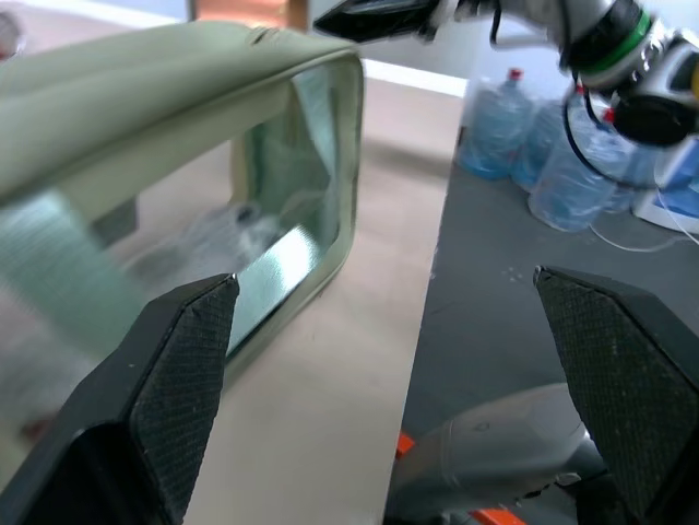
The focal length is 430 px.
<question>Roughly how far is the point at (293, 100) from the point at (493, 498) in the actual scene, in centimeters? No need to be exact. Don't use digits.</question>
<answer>forty centimetres</answer>
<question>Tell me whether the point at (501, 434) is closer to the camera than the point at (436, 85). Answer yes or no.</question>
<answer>yes</answer>
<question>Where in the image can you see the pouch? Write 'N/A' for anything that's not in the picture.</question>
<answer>(165, 97)</answer>
